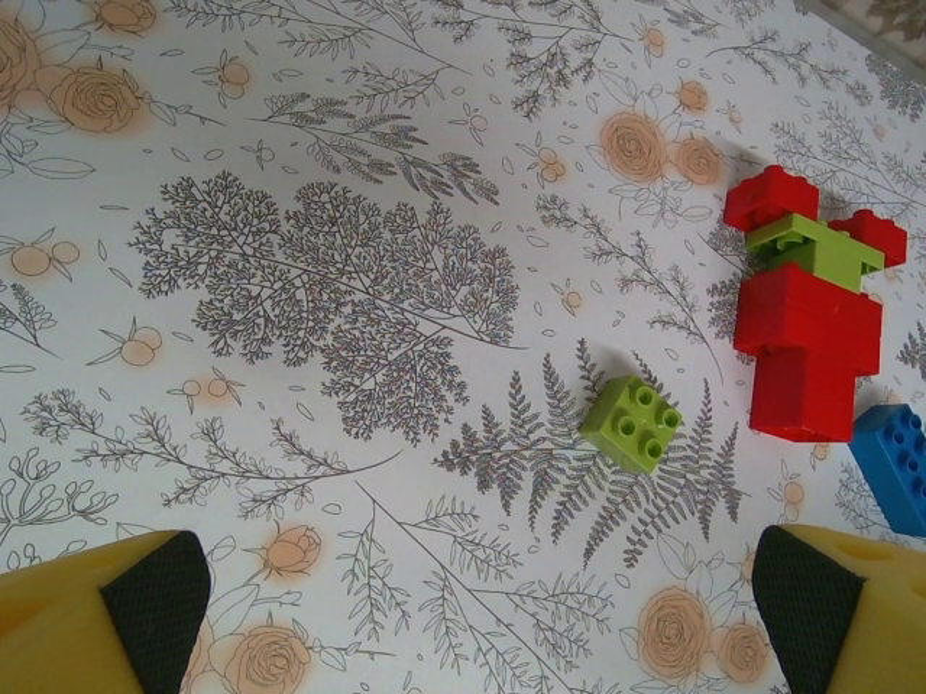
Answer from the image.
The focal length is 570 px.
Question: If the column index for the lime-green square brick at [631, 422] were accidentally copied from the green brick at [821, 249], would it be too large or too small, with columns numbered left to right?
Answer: too large

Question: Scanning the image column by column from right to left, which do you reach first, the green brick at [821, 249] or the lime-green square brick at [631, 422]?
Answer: the green brick

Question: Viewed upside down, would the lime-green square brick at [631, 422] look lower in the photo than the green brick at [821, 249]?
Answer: no

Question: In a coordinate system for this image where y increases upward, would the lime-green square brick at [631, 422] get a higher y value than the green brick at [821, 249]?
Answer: no

